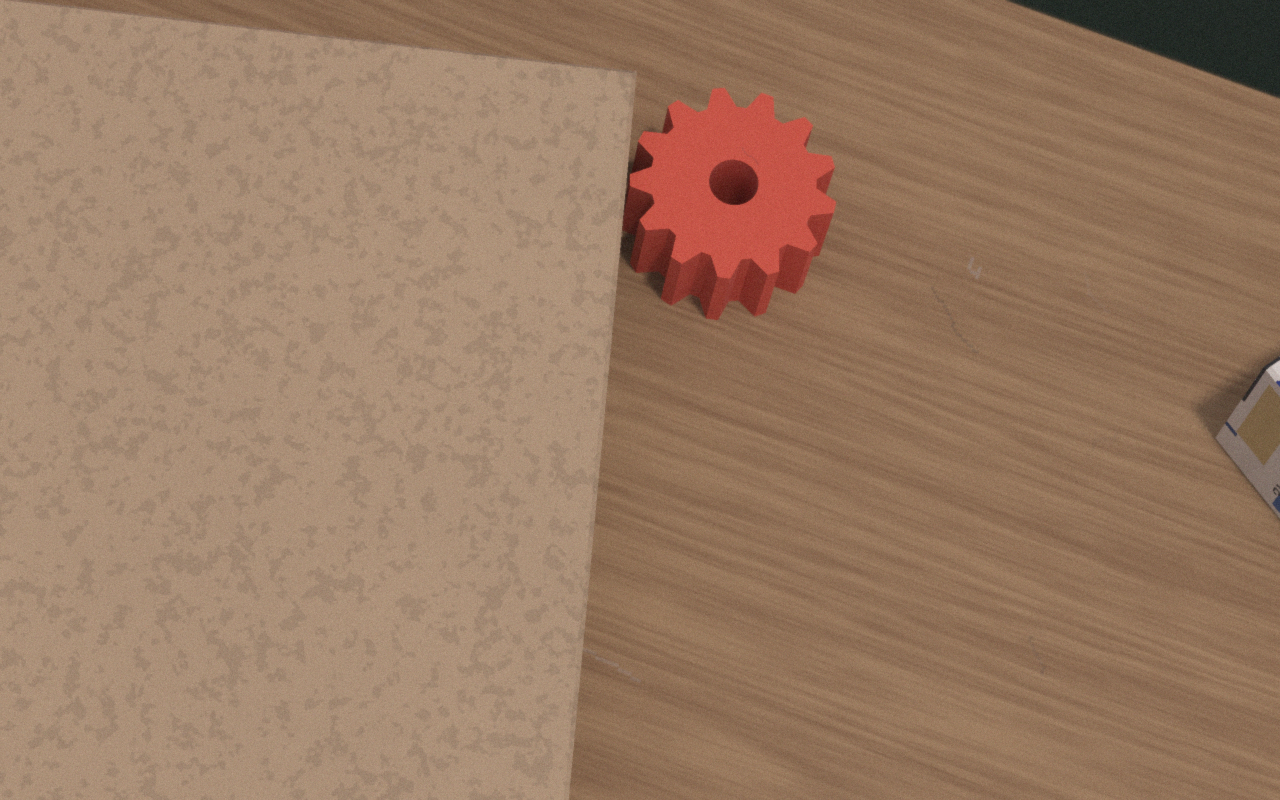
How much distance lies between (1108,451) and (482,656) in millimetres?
118

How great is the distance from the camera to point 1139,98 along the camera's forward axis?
2.143 feet

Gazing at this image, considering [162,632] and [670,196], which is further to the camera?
[670,196]

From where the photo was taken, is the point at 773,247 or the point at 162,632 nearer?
the point at 162,632

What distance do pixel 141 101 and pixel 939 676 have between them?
6.34 inches

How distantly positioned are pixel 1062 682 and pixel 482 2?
0.508 ft

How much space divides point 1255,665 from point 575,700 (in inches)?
4.65

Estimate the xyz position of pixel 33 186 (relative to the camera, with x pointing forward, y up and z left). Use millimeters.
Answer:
(602, 34, 98)

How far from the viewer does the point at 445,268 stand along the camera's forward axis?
60.4 cm

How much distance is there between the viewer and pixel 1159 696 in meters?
0.614

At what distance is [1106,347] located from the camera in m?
0.636

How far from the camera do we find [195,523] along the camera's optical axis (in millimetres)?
584

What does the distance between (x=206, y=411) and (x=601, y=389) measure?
6.3 cm

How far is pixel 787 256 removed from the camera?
0.621 m

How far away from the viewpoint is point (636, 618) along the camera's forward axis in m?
0.611

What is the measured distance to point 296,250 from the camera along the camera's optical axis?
1.976ft

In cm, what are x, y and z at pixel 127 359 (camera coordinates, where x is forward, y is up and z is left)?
(59.3, 0.6, 8.2)

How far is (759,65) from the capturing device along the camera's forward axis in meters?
0.649

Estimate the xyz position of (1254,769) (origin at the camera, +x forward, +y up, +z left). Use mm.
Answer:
(611, -61, -101)

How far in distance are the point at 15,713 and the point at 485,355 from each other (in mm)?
94

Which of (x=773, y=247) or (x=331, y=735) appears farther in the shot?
(x=773, y=247)
